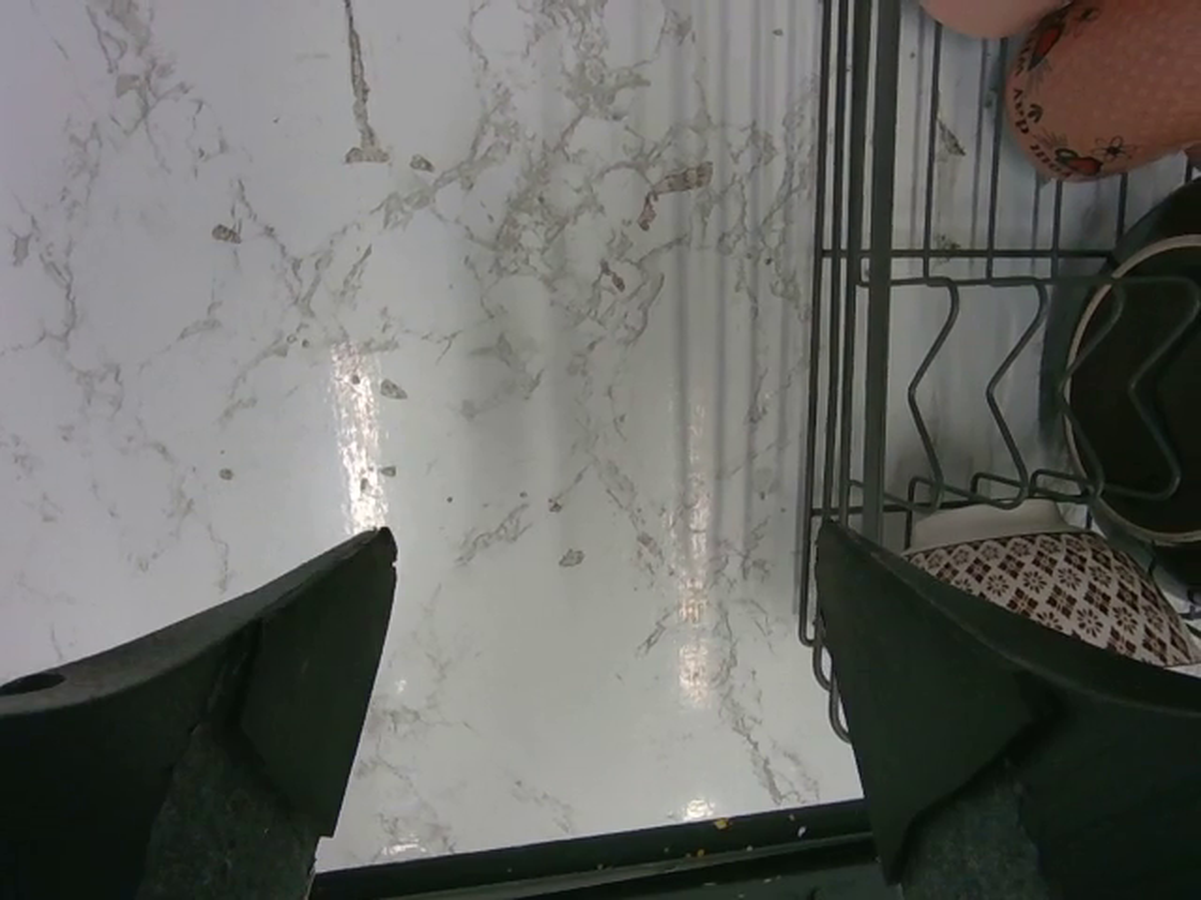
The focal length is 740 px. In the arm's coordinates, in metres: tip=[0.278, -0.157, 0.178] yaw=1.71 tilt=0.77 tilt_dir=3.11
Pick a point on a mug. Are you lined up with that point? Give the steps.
Mug: pixel (1023, 561)
Spot straight below the gripper: (545, 449)
Offset right in the picture ≈ 0.153 m
Offset up in the picture ≈ -0.031 m
Picture right, in the arm's axes = (cos(yaw), sin(yaw)) = (cos(1.71), sin(1.71)) = (-0.139, 0.990)
Picture up, in the arm's axes = (-sin(yaw), cos(yaw)) = (-0.990, -0.139)
Move = offset right × picture right + offset up × picture up = 0.153 × (-0.139, 0.990) + (-0.031) × (-0.990, -0.139) = (0.009, 0.156) m
Goal = tip + move = (0.278, -0.157) + (0.009, 0.156) = (0.287, -0.001) m
Length of the move = √(0.009² + 0.156²) = 0.156 m
Lined up (within 0.02 m)? 0.156 ≥ 0.02, so no
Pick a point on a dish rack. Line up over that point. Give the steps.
Dish rack: pixel (948, 254)
Spot straight below the gripper: (545, 449)
Offset right in the picture ≈ 0.179 m
Offset up in the picture ≈ 0.084 m
Picture right, in the arm's axes = (cos(yaw), sin(yaw)) = (cos(1.71), sin(1.71)) = (-0.139, 0.990)
Picture up, in the arm's axes = (-sin(yaw), cos(yaw)) = (-0.990, -0.139)
Move = offset right × picture right + offset up × picture up = 0.179 × (-0.139, 0.990) + 0.084 × (-0.990, -0.139) = (-0.108, 0.166) m
Goal = tip + move = (0.278, -0.157) + (-0.108, 0.166) = (0.170, 0.009) m
Length of the move = √((-0.108)² + 0.166²) = 0.198 m
Lined up already (within 0.02 m)? 0.198 ≥ 0.02, so no
